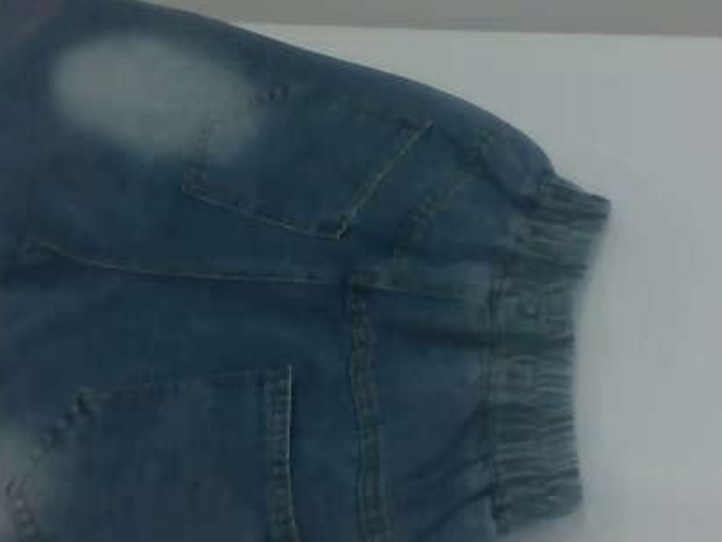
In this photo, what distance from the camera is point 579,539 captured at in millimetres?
465

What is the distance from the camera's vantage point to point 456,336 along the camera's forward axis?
54.8cm

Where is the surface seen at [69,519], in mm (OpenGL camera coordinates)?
(-134, -115, -497)

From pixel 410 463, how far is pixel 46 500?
171 mm

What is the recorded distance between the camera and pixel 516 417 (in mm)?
510

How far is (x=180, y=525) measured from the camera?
0.489m

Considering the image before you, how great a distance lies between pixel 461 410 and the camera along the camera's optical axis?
20.30 inches

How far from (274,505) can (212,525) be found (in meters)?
0.029

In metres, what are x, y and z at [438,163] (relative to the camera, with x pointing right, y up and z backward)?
(0.045, 0.062, -0.623)

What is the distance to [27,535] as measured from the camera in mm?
493

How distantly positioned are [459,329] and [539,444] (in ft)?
0.264

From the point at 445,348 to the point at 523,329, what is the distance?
0.135ft

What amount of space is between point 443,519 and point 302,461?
7.3 centimetres

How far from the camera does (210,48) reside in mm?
725

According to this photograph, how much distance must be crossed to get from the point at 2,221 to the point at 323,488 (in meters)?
0.283

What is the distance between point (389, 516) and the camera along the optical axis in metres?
0.479

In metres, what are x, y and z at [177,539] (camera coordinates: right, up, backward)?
(-0.083, -0.122, -0.484)

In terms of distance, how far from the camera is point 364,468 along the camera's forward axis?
497 mm
